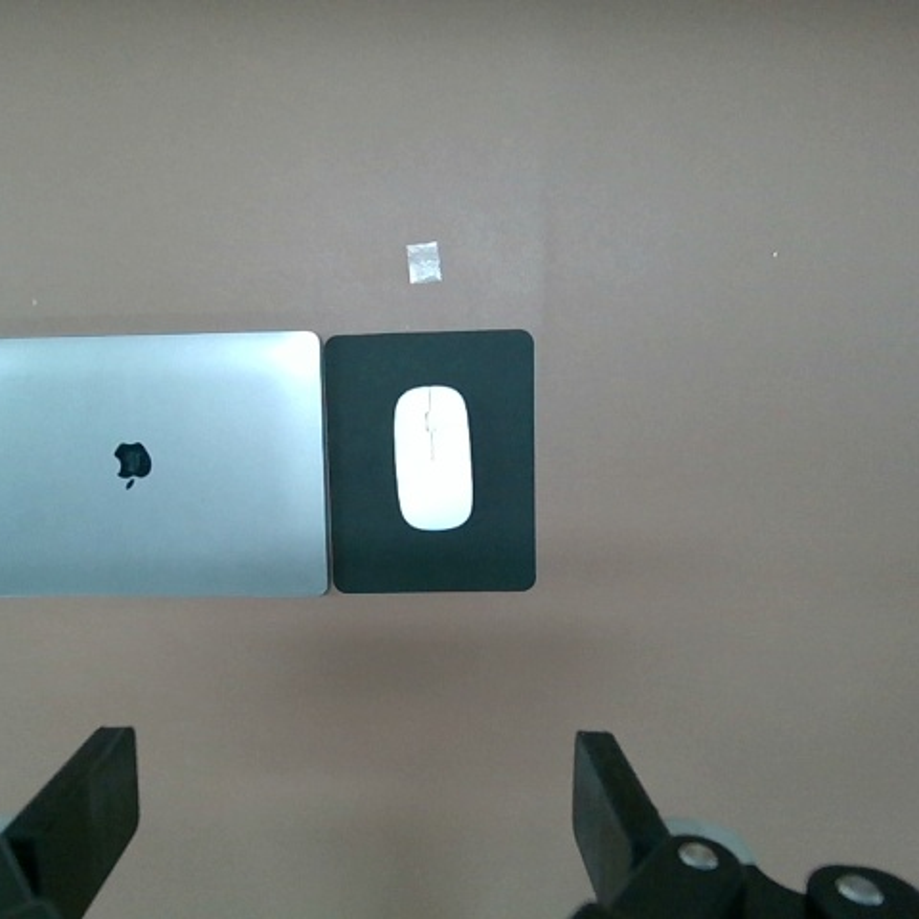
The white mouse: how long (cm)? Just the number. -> 11.2
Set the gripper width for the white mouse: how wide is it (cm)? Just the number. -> 5.9
